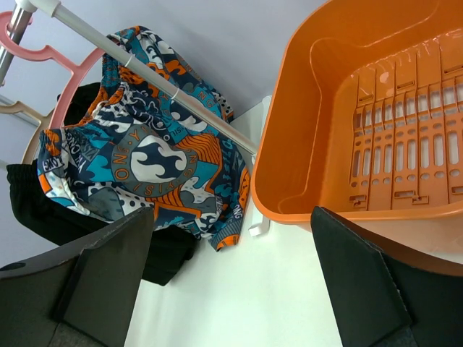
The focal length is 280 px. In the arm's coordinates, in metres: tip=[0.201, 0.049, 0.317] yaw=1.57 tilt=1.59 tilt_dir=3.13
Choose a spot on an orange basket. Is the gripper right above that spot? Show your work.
Orange basket: at (362, 140)
Going straight down, the gripper lands at: (418, 321)
Error right in the picture ~ 0.028 m, after correcting for the viewing angle (in raw pixels, the point is left of the landing spot)
Error up in the picture ~ 0.265 m
Picture right, in the arm's axes = (cos(yaw), sin(yaw)) = (cos(1.57), sin(1.57)) = (0.001, 1.000)
Picture up, in the arm's axes = (-sin(yaw), cos(yaw)) = (-1.000, 0.001)
Move = error right * picture right + error up * picture up = 0.028 * (0.001, 1.000) + 0.265 * (-1.000, 0.001) = (-0.265, 0.028) m
Target = tip + move = (0.201, 0.049) + (-0.265, 0.028) = (-0.064, 0.077) m
Length of the move = sqrt((-0.265)**2 + 0.028**2) = 0.266 m
Lined up (within 0.02 m)? 0.266 >= 0.02, so no
